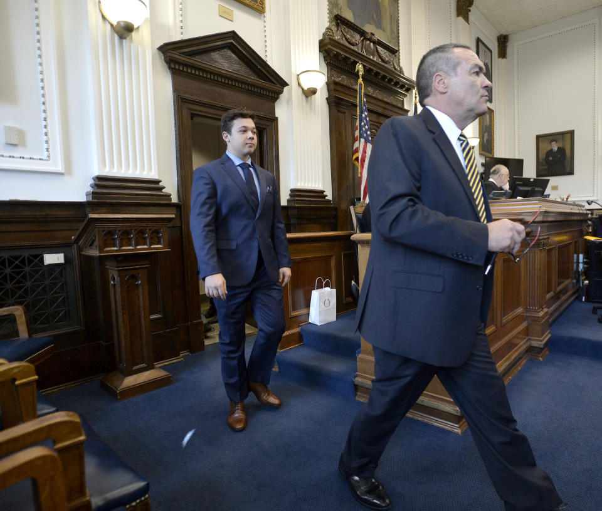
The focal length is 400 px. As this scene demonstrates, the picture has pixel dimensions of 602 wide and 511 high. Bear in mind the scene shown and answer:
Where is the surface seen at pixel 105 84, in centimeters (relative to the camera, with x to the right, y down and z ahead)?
(-145, -127, 297)

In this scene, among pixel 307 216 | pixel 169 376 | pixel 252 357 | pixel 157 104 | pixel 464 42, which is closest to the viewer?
pixel 252 357

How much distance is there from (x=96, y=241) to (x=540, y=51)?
1055 cm

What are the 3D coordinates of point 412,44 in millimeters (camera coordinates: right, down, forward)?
(1764, -3354, 6352)

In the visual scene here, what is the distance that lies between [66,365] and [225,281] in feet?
5.19

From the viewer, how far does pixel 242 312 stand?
2.23 metres

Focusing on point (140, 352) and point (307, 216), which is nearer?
point (140, 352)

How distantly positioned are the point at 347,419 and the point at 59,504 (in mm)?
1754

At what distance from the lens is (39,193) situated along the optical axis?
8.94ft

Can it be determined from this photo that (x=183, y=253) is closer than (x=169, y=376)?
No

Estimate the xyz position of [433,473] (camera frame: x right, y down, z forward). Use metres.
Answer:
(0.57, 0.95, 1.74)

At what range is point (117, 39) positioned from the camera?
3016mm

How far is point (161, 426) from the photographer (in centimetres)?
226

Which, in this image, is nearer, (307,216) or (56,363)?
(56,363)

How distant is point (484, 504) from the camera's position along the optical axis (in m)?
1.54

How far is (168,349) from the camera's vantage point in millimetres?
3340

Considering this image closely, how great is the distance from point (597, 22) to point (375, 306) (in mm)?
10601

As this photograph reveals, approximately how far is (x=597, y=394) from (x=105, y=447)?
2.73 meters

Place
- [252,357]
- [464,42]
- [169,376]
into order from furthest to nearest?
[464,42] → [169,376] → [252,357]

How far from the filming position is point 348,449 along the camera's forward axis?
156cm

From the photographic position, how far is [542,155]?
30.1 feet

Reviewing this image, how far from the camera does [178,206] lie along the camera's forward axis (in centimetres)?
346

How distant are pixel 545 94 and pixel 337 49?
6875 millimetres
